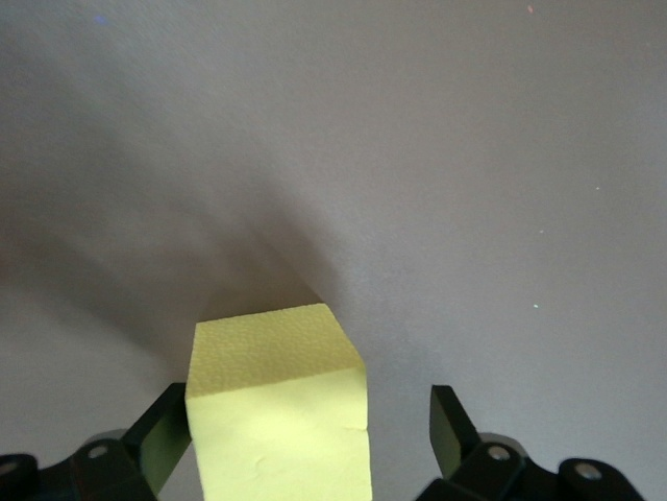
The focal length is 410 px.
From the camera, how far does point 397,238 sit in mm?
196

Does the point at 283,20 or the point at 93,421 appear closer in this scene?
the point at 283,20

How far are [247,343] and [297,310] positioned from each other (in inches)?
1.40

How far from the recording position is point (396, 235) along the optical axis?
0.641 feet

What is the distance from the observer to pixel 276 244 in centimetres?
18.2

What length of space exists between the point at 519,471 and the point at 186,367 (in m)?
0.14

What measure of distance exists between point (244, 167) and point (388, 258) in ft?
0.26

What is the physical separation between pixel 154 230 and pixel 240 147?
0.05 meters

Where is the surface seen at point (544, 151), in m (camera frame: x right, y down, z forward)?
(0.106, -0.053, 0.205)

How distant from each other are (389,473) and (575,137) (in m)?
0.21

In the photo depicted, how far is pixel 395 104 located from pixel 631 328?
0.683ft

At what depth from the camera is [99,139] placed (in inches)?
6.08

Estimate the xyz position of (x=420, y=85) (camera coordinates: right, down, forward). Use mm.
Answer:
(38, -76, 180)

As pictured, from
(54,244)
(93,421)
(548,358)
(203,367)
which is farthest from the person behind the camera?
(548,358)

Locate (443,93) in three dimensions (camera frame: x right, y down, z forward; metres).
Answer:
(0.049, -0.074, 0.184)

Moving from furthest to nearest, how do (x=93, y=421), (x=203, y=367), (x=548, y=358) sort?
(x=548, y=358), (x=93, y=421), (x=203, y=367)

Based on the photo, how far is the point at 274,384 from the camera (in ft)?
0.40

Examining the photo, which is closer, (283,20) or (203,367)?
(203,367)

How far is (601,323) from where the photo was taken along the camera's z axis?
244 millimetres

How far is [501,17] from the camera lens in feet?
0.60

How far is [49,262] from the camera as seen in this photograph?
0.16 m

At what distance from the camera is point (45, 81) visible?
5.74 inches

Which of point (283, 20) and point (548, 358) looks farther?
point (548, 358)
